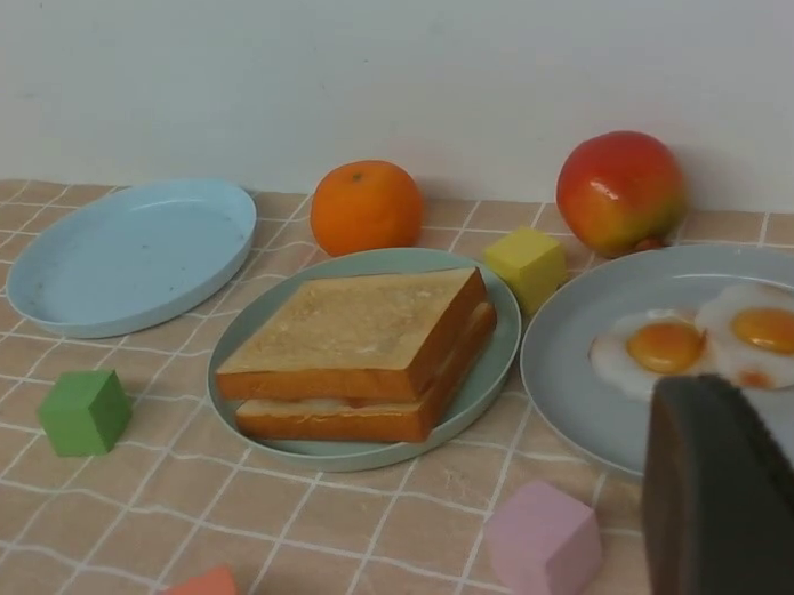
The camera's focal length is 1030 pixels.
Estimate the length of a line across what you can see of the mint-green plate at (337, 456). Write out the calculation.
Real size ~ 18.5 cm
Edges: (216, 410), (519, 309)
Size in the image = sqrt((519 - 216)**2 + (410 - 309)**2) = 319 px
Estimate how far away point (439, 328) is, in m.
0.545
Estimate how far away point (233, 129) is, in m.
0.805
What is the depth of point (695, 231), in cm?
66.4
